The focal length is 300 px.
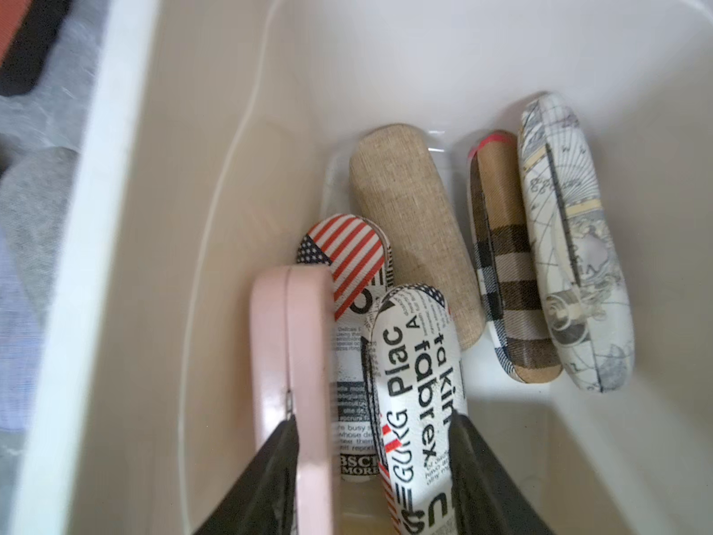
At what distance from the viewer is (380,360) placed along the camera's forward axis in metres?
0.149

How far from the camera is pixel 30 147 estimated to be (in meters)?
0.267

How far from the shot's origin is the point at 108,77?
2.91 inches

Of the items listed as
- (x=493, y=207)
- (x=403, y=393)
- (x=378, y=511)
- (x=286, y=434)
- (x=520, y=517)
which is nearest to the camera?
(x=520, y=517)

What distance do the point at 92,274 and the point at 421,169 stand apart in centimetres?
18.7

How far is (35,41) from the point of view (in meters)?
0.263

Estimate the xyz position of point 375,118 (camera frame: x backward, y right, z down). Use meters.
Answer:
(-0.218, 0.015, -0.101)

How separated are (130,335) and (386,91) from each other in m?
0.187

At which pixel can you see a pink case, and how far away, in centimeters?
[290,347], 11.9 centimeters

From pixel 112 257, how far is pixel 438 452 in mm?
151

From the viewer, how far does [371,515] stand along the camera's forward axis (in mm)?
216

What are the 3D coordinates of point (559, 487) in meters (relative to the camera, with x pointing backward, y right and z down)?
(-0.199, 0.137, 0.138)

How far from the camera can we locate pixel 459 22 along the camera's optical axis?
0.485 feet

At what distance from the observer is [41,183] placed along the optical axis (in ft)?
0.637

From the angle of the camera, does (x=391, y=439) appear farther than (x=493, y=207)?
No

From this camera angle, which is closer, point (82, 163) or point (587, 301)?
point (82, 163)

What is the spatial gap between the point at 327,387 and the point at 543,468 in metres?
0.196

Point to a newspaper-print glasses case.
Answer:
(414, 393)

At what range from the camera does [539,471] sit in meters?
0.215
